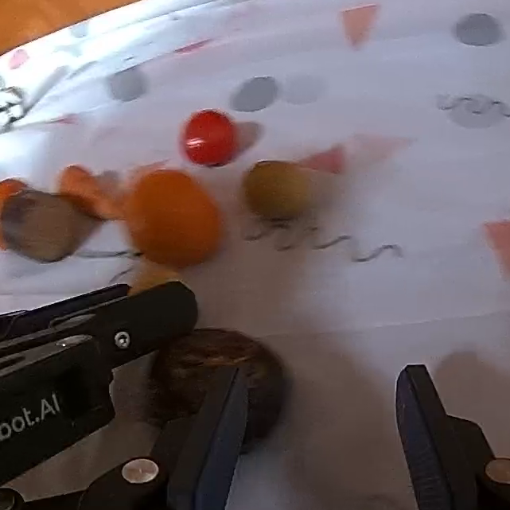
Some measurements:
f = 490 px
Q: what is distance of the dark brown wrinkled fruit at <182, 371> to the camera
(A) 13.5 cm
(B) 24.1 cm
(C) 7.6 cm
(D) 43.2 cm
A: A
Q: How wide is the small red tomato-like fruit at <209, 138>, so I know how far to open the claw?
(A) 4.1 cm
(B) 2.8 cm
A: B
Q: Based on this photo, what's the distance between the small red tomato-like fruit at <209, 138> and the dark brown wrinkled fruit at <182, 371>?
(A) 8.0 cm
(B) 13.2 cm
A: B
Q: Range to the small red tomato-like fruit at <209, 138>?
(A) 50.6 cm
(B) 110.9 cm
(C) 23.1 cm
(D) 243.0 cm
A: C
